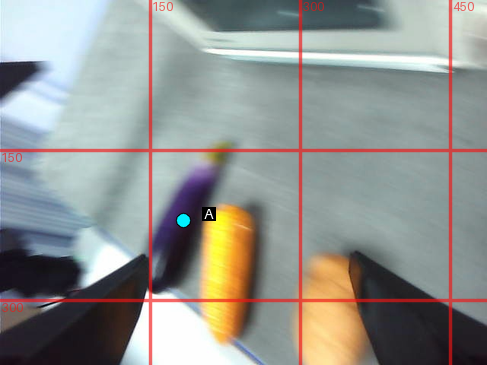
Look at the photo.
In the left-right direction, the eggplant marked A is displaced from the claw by 8.1 centimeters left.
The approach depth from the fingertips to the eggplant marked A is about 26.6 centimeters.
